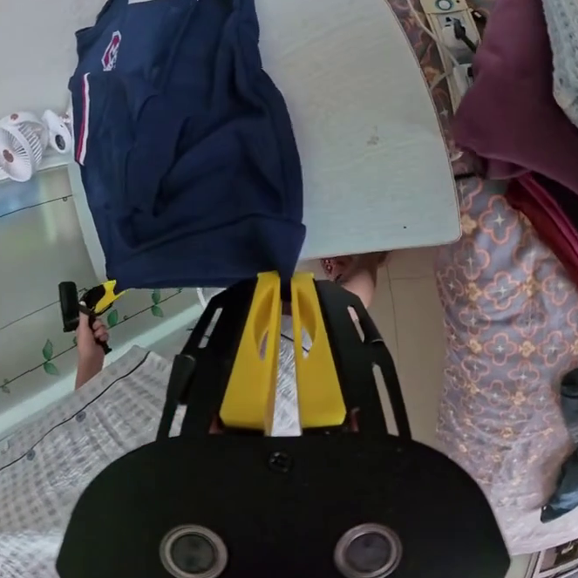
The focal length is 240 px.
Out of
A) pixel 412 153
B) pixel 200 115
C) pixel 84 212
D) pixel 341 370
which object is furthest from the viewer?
pixel 84 212

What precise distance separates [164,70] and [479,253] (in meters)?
0.457

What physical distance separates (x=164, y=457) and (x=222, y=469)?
1.4 centimetres

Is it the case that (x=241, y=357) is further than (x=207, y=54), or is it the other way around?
(x=207, y=54)

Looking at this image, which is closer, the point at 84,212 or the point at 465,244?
the point at 465,244

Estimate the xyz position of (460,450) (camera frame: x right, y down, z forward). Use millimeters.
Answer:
(462, 443, 483)

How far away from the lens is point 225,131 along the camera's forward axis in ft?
0.491

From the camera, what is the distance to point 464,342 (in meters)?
0.392

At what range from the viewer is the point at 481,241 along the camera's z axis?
291mm

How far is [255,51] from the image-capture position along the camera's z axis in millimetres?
123

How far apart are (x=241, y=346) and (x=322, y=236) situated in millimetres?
110

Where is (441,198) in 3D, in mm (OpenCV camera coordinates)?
(88, -50, 118)

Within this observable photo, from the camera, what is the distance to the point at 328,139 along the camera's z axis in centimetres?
13.6

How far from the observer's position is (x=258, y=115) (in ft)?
0.463

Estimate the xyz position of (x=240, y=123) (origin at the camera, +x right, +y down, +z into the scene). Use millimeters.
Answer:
(-34, -115, 144)

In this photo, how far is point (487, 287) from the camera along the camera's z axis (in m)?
0.311

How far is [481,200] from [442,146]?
0.827ft

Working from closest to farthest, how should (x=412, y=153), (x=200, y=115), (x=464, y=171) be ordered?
(x=412, y=153) → (x=200, y=115) → (x=464, y=171)

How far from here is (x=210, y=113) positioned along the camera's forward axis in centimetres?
15.6

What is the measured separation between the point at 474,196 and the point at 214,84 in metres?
0.352

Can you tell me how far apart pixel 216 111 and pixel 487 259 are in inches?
15.50

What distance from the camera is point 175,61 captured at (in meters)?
0.143

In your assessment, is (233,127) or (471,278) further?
(471,278)
